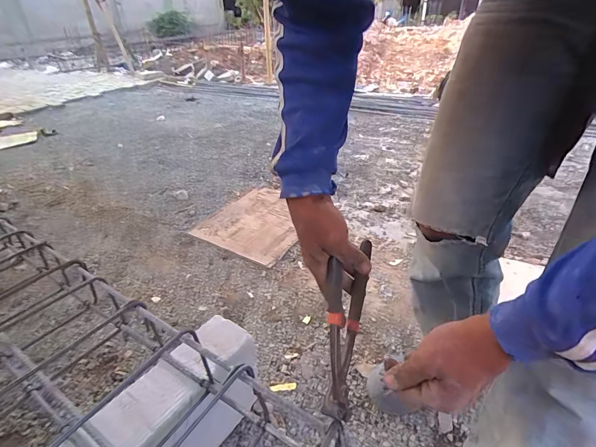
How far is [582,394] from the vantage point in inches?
14.77

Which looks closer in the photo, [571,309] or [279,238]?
[571,309]

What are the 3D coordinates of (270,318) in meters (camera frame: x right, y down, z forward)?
(-0.078, 0.266, 0.918)

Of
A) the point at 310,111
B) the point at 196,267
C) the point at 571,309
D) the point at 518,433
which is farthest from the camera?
the point at 196,267

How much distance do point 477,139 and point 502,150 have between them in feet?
0.101

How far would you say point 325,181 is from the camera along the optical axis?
1.289ft

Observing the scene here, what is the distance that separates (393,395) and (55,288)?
1009mm

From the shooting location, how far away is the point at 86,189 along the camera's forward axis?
1693 mm

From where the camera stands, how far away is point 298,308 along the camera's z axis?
0.952 metres

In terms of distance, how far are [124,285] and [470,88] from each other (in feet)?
3.389

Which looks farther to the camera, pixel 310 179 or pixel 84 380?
pixel 84 380

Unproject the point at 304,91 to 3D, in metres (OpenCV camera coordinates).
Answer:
(0.006, -0.143, 0.371)

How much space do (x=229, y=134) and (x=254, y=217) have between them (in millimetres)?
1390

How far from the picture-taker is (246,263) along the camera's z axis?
1.120 meters

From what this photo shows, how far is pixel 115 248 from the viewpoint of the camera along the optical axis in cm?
121.5

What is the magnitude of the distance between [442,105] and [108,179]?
1834 millimetres

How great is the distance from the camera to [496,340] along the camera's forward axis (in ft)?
0.964

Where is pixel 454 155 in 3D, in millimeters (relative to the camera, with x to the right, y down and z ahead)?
(206, -89, 461)

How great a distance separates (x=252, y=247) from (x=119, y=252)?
49.5 cm

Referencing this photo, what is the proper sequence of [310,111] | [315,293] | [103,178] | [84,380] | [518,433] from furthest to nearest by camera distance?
[103,178]
[315,293]
[84,380]
[518,433]
[310,111]

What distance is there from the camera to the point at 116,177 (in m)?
1.838

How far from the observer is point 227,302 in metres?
0.969

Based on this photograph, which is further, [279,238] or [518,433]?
[279,238]
